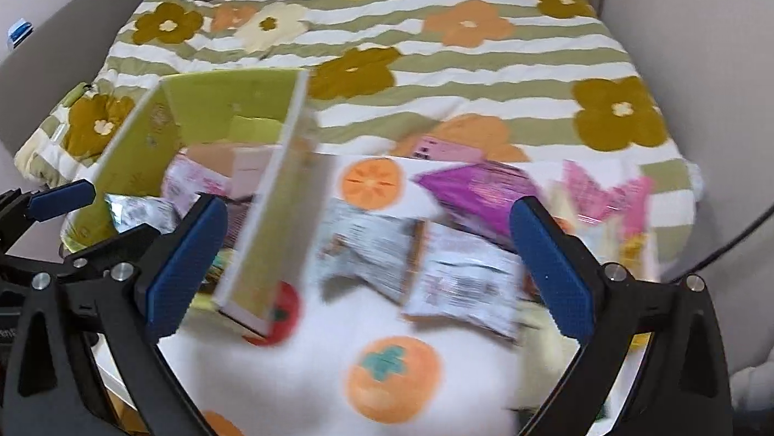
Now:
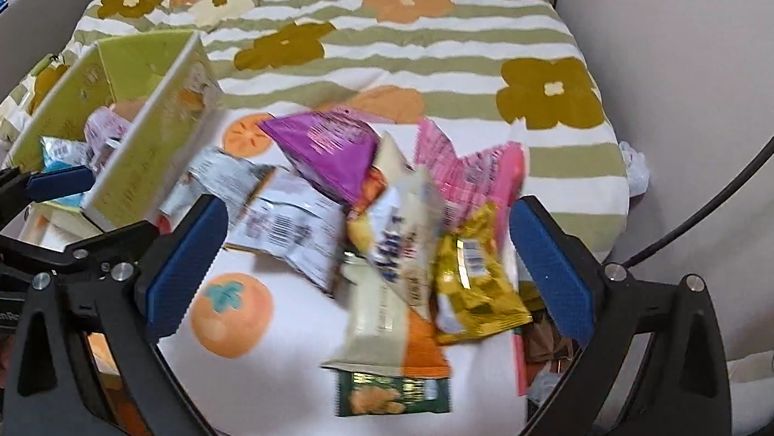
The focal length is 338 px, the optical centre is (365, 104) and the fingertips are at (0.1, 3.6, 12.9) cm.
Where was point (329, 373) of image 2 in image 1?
[507, 413]
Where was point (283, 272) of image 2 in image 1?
[448, 327]
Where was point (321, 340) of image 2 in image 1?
[500, 386]
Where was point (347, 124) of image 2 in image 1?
[512, 174]
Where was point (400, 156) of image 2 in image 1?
[574, 204]
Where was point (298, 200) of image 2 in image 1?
[482, 260]
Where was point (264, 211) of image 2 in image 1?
[441, 275]
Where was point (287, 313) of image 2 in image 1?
[459, 367]
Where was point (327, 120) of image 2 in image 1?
[489, 171]
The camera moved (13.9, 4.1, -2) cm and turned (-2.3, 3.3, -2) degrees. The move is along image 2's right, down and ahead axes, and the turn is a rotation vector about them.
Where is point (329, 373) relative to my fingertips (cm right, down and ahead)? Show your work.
In image 1: (507, 413)
Lens distortion: too large to triangulate
Depth: about 22.7 cm
Right of the camera: about -3.2 cm
Down from the camera: about 23.7 cm
Offset = (right, down, depth) - fingertips = (-3.2, 23.7, 22.7) - (0.1, 3.6, 12.9) = (-3.3, 20.1, 9.8) cm
Between the fingers? no
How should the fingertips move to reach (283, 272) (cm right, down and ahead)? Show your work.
In image 1: (448, 327)
Lens distortion: too large to triangulate
Depth: about 30.4 cm
Right of the camera: about -8.3 cm
Down from the camera: about 17.0 cm
Offset = (right, down, depth) - fingertips = (-8.3, 17.0, 30.4) - (0.1, 3.6, 12.9) = (-8.4, 13.4, 17.5) cm
Between the fingers? no
